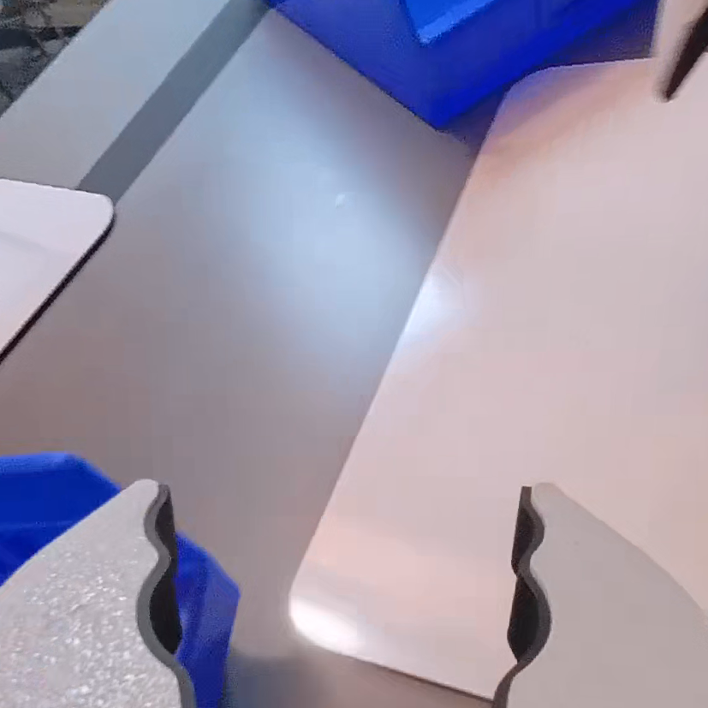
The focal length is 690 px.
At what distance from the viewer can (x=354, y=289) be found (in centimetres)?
34.4

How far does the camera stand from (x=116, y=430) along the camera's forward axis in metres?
0.33

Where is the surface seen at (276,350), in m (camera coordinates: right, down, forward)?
(-0.038, 0.003, 0.334)

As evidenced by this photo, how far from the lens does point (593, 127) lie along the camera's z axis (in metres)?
0.37

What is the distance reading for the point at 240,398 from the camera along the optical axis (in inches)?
12.57

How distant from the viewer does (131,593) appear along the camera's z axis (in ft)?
0.29

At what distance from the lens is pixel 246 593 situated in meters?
0.25

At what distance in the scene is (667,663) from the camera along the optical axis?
0.257 feet

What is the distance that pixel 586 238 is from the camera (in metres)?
0.32

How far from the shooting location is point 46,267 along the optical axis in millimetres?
435
